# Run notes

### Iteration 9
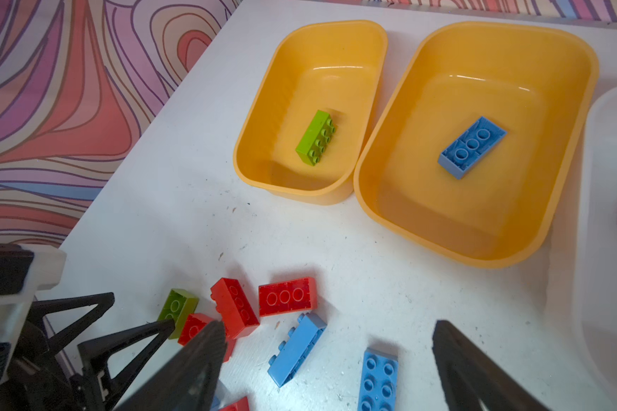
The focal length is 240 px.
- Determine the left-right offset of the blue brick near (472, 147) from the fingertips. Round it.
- 0.17 m right, roughly.
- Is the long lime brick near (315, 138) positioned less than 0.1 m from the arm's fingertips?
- No

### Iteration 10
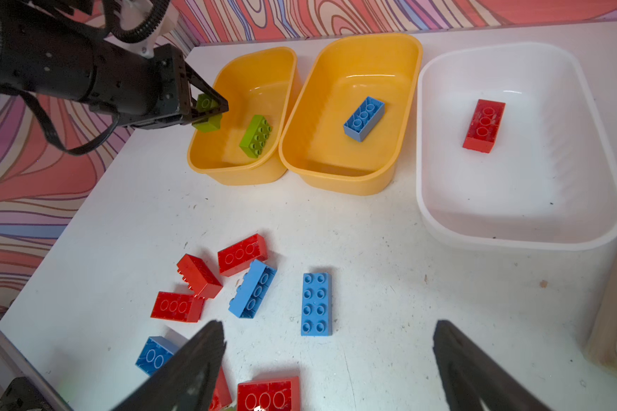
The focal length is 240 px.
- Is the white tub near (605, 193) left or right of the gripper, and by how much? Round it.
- Something like 0.25 m right.

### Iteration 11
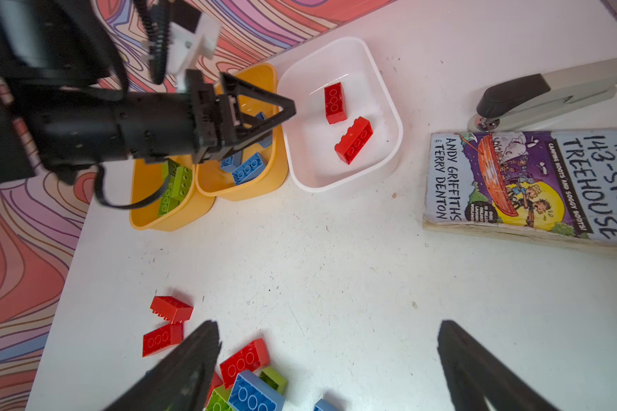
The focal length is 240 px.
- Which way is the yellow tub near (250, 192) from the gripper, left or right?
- Pretty sure it's left.

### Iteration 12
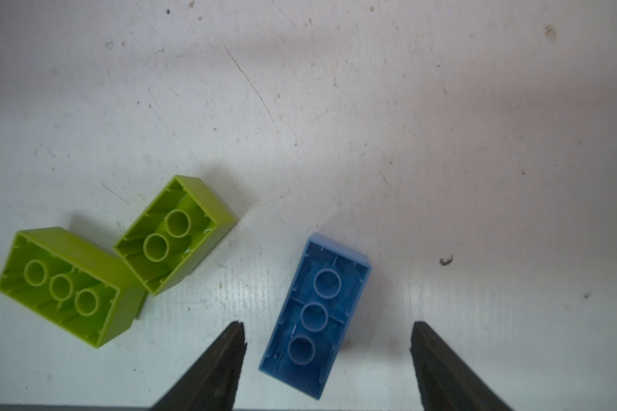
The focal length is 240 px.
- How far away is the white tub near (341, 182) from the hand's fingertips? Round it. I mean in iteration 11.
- 0.22 m in a straight line.
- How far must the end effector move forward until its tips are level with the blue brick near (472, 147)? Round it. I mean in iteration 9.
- That'd be 0.20 m.
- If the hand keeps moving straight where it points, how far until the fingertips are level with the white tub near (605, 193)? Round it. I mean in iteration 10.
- It's 0.12 m.
